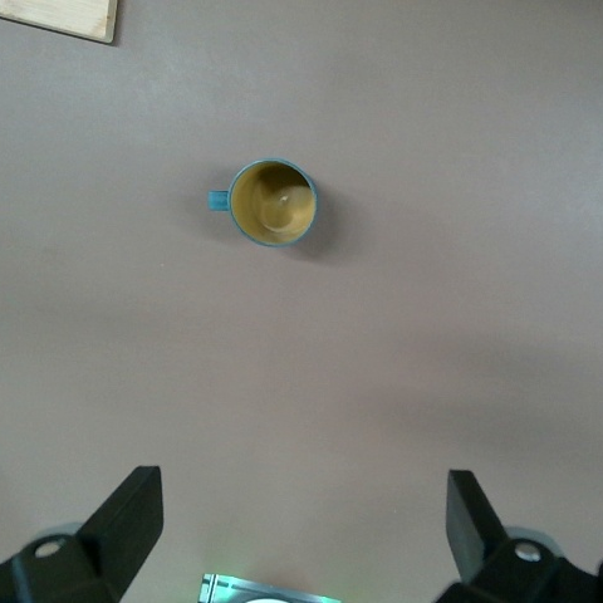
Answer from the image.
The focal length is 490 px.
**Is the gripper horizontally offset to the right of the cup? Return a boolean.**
true

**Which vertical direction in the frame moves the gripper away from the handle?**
down

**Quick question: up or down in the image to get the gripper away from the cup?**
down

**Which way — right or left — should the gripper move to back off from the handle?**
right

